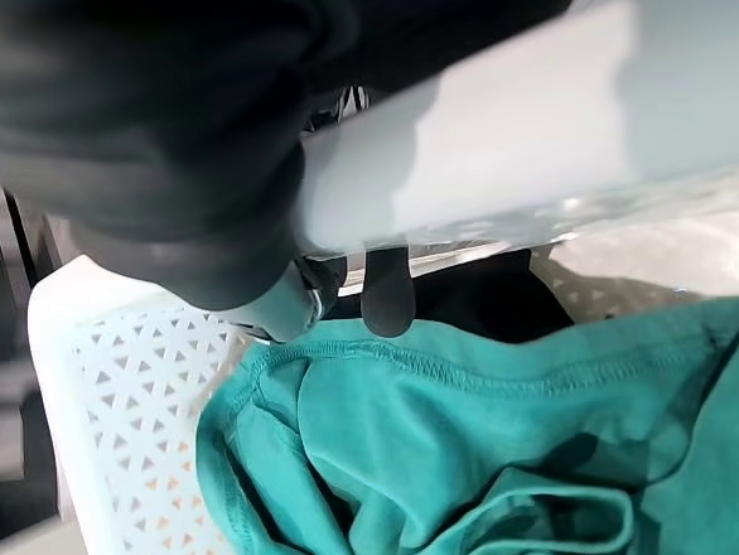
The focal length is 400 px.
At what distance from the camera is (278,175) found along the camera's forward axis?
0.201 feet

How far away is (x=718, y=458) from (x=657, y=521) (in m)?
0.03

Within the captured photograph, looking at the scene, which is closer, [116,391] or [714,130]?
[714,130]

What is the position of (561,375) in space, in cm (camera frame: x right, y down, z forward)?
(6.9, 3.5, 14.4)

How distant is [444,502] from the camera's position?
143 millimetres

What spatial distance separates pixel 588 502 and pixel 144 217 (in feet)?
0.52

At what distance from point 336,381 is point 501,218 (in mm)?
119

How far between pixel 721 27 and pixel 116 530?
0.22 meters

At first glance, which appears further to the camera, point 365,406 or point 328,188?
point 365,406

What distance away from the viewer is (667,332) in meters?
0.14

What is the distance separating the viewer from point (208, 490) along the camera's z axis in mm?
173

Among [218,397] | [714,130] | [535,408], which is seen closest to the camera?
[714,130]

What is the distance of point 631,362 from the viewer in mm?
143

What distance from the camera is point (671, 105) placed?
49 millimetres

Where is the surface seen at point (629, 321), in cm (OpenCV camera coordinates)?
(9.4, 1.6, 14.7)

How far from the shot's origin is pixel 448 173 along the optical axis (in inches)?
2.46

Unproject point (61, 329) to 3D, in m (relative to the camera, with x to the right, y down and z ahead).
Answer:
(-0.116, 0.020, 0.145)

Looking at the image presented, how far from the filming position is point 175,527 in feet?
0.56

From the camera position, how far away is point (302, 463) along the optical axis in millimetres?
167

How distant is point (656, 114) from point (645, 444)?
0.13 metres

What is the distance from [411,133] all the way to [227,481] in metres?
0.17

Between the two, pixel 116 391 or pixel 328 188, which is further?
pixel 116 391

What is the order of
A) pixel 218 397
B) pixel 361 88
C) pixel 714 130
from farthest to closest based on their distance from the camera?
pixel 218 397 > pixel 361 88 > pixel 714 130
